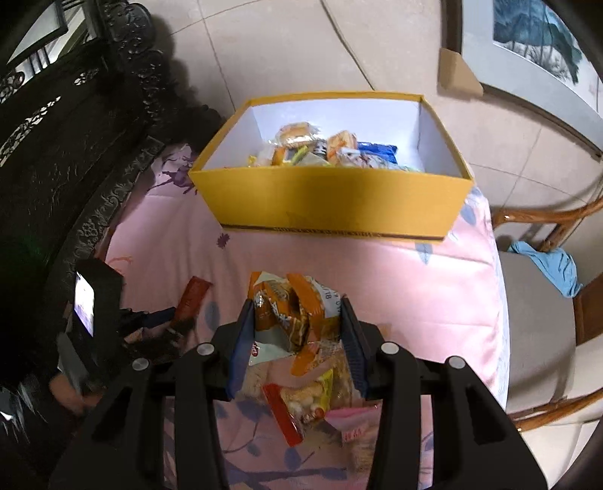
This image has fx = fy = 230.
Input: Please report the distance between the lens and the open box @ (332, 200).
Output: Roughly 0.250 metres.
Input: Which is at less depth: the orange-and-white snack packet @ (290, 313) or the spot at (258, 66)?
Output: Looks like the orange-and-white snack packet @ (290, 313).
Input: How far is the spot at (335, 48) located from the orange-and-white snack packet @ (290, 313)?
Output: Close to 0.480 metres.
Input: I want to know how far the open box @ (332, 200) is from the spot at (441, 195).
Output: Straight line: 0.121 metres.
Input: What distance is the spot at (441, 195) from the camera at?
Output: Depth: 0.205 metres.
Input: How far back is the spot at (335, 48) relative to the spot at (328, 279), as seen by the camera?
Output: Roughly 0.047 metres.
